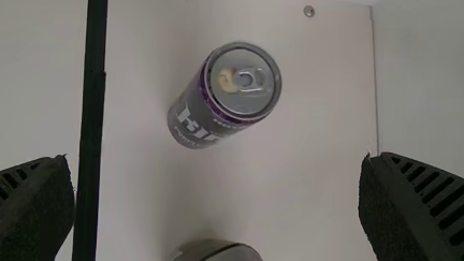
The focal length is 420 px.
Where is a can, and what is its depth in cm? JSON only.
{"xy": [235, 90], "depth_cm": 28.0}
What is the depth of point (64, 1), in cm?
39.7
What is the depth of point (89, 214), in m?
0.379
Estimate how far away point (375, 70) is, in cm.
50.4
